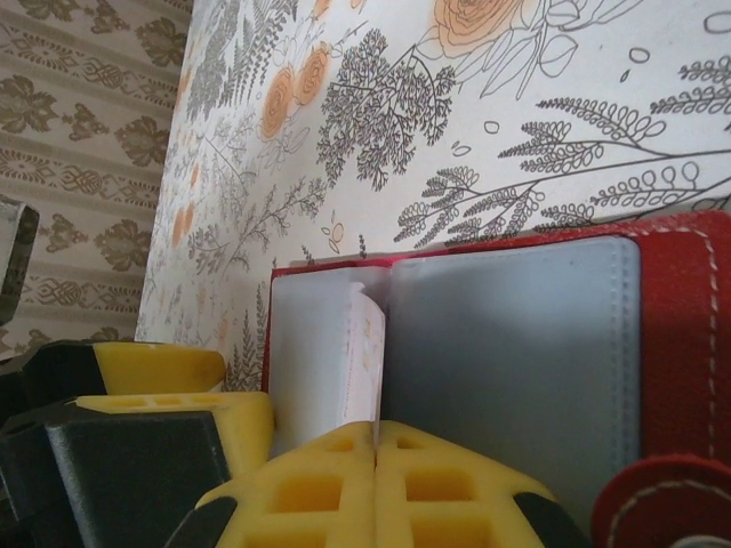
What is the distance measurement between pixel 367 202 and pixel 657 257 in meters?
0.097

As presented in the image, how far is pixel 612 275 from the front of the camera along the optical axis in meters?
0.074

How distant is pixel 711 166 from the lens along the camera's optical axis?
0.070 m

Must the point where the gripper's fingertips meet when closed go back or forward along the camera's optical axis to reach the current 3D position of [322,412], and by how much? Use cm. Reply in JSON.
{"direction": "forward", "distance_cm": 4.2}

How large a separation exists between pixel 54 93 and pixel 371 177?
57.1 cm

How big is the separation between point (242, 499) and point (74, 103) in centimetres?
64.2

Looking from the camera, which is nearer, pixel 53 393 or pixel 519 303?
pixel 519 303

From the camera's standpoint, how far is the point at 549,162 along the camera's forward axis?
9.5 cm

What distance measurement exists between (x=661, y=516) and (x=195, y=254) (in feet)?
1.085

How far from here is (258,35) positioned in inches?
11.55

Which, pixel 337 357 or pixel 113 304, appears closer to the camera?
pixel 337 357

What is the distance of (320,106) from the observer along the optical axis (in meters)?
0.196

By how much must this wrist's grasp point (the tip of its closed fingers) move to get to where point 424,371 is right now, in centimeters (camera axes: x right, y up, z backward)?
(1.2, 1.2, -1.5)

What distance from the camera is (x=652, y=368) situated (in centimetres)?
6.8

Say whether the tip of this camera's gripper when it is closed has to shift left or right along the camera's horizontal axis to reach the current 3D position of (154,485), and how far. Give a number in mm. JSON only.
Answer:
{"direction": "left", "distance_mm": 57}

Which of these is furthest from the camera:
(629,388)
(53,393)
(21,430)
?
(53,393)

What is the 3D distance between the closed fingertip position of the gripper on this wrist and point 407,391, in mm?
22

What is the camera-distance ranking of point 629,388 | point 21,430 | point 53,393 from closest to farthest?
1. point 629,388
2. point 21,430
3. point 53,393

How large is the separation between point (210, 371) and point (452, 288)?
0.174 metres

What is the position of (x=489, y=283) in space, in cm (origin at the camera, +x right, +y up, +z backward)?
(2.6, -0.2, -9.5)

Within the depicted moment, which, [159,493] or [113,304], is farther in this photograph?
[113,304]

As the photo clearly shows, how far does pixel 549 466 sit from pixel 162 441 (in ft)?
0.309

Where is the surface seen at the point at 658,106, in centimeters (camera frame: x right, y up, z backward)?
(5.1, 3.0, -7.8)

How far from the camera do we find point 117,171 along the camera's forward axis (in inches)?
22.59

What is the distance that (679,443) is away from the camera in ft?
0.210

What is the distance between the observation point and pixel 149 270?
19.95 inches

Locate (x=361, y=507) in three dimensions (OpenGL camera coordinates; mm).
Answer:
(-1, -32, -61)
